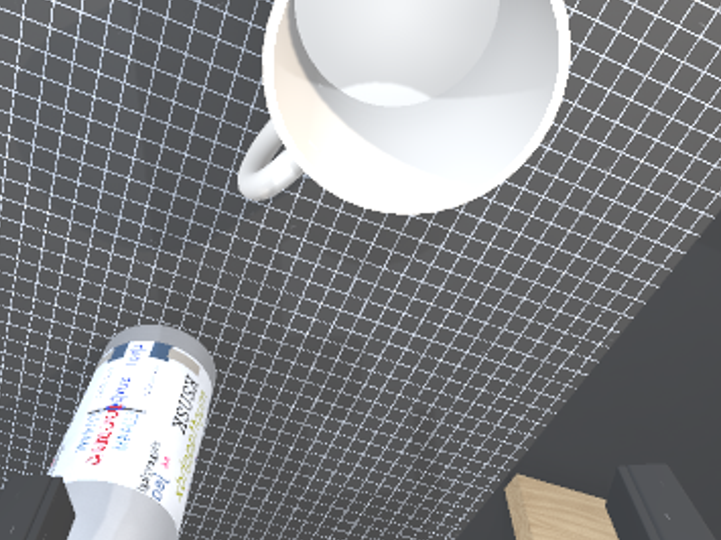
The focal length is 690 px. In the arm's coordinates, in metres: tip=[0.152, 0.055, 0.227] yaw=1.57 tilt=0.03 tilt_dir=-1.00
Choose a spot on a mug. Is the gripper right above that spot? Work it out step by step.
Mug: pixel (409, 70)
Going straight down, the gripper lands at: (346, 112)
Offset right in the image ≈ 0.027 m
Offset up in the image ≈ 0.019 m
Image right, in the arm's axes = (cos(yaw), sin(yaw)) = (cos(1.57), sin(1.57)) = (0.001, 1.000)
Image up, in the arm's axes = (-sin(yaw), cos(yaw)) = (-1.000, 0.001)
Move = offset right * image right + offset up * image up = 0.027 * (0.001, 1.000) + 0.019 * (-1.000, 0.001) = (-0.019, 0.027) m
New position = tip + move = (0.152, 0.055) + (-0.019, 0.027) = (0.133, 0.082) m
Distance to move = sqrt((-0.019)^2 + 0.027^2) = 0.033 m
Lined up (within 0.02 m)? 0.033 >= 0.02, so no
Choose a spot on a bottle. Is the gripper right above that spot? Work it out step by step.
Bottle: pixel (118, 510)
Going straight down, the gripper lands at: (346, 112)
Offset right in the image ≈ -0.094 m
Offset up in the image ≈ -0.122 m
Image right, in the arm's axes = (cos(yaw), sin(yaw)) = (cos(1.57), sin(1.57)) = (0.001, 1.000)
Image up, in the arm's axes = (-sin(yaw), cos(yaw)) = (-1.000, 0.001)
Move = offset right * image right + offset up * image up = -0.094 * (0.001, 1.000) + (-0.122) * (-1.000, 0.001) = (0.122, -0.094) m
New position = tip + move = (0.152, 0.055) + (0.122, -0.094) = (0.274, -0.039) m
Distance to move = sqrt(0.122^2 + (-0.094)^2) = 0.154 m
Lined up (within 0.02 m)? 0.154 >= 0.02, so no
